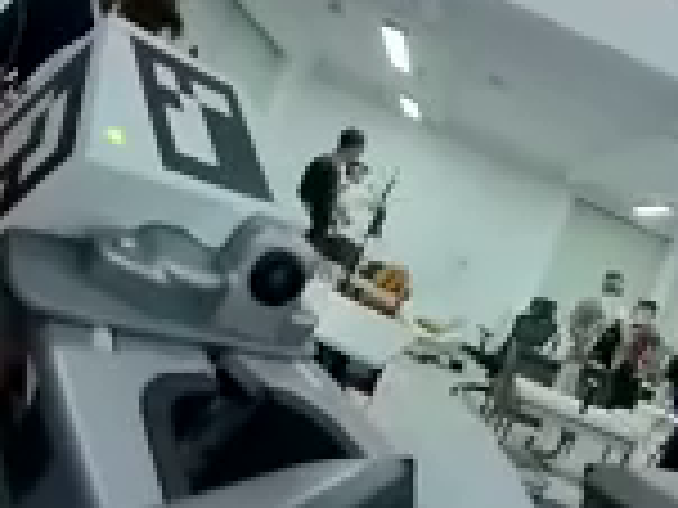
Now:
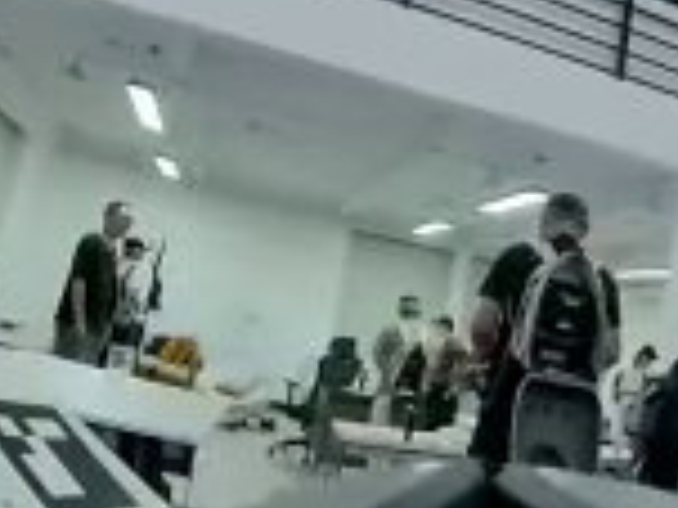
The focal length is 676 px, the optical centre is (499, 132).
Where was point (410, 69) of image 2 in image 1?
[656, 48]
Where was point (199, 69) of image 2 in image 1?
[449, 19]
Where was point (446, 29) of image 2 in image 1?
out of view
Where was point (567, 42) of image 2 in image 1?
out of view
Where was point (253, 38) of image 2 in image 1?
out of view
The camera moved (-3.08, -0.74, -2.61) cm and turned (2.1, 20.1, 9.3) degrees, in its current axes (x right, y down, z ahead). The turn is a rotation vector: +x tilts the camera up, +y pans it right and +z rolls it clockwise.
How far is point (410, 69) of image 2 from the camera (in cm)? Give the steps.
Same point in image 1: (656, 48)
Lens distortion: small
With the camera's turn undone = (656, 48) rotated by (-2.1, -20.1, -9.3) degrees = (403, 70)
Parallax in x = 403 - 410 = -7 px, too small to triangulate
Depth ~ 383.4 cm
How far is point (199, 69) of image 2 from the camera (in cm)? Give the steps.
Same point in image 1: (449, 19)
Lens distortion: too large to triangulate
Depth ~ 420.9 cm
